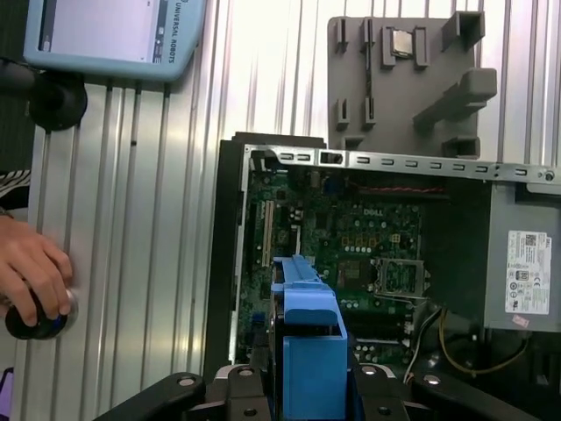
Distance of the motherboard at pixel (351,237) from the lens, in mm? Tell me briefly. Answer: Estimated at 466 mm.
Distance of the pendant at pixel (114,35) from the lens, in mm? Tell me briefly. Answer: Estimated at 456 mm.
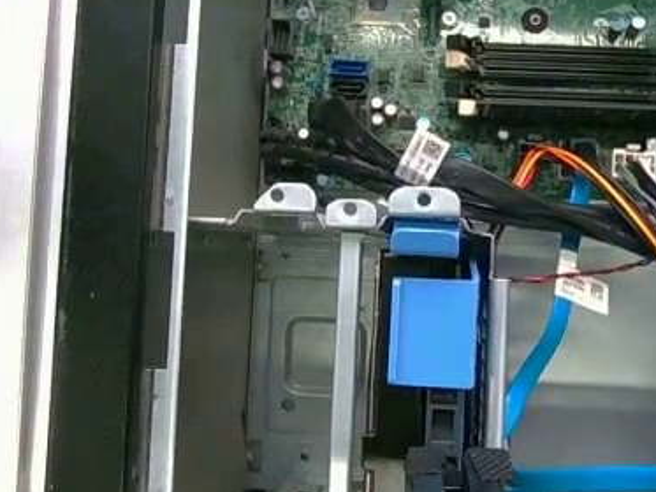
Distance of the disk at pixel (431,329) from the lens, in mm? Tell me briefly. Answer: Estimated at 168 mm.
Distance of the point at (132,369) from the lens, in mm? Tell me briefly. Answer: Estimated at 165 mm.
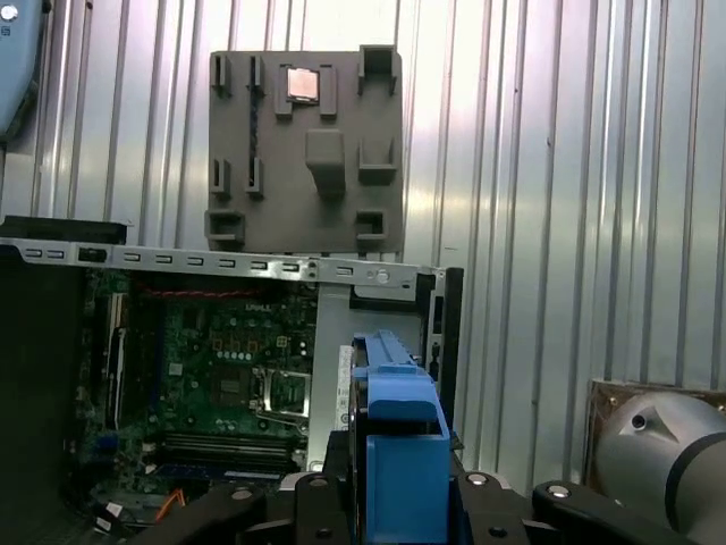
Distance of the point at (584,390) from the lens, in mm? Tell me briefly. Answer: Estimated at 491 mm.
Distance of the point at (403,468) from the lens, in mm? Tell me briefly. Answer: Estimated at 113 mm.
